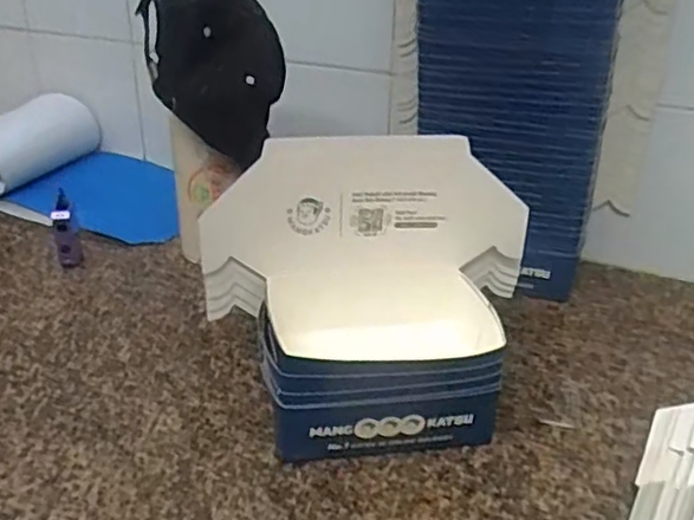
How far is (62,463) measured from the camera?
557 mm

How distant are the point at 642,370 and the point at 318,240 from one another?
1.120 feet

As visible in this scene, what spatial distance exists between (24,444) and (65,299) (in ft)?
0.74

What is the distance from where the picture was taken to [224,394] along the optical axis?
63.7 centimetres

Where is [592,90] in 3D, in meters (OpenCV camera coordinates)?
(0.238, -0.165, 0.698)

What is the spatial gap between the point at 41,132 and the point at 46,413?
0.56 m

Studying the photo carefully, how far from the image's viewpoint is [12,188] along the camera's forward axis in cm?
96.6

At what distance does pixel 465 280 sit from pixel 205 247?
0.755 ft

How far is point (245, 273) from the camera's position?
609 millimetres

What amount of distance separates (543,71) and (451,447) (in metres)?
0.38

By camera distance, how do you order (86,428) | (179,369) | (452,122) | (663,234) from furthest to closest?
(663,234) > (452,122) > (179,369) > (86,428)

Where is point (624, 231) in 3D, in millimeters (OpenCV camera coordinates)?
(326, -34, 847)

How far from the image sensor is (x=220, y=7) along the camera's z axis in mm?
708

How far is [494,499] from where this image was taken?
0.54m

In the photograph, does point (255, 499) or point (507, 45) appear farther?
point (507, 45)

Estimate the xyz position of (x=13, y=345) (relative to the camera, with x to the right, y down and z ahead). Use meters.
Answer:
(-0.332, 0.085, 0.690)

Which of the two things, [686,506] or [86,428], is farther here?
[86,428]

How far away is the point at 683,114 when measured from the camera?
2.540 ft

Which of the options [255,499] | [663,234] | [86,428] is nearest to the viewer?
[255,499]

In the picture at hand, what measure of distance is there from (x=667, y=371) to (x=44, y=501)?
1.857ft

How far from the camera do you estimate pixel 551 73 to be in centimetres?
70.3

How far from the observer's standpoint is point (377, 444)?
0.57 m

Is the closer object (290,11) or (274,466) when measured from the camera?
(274,466)
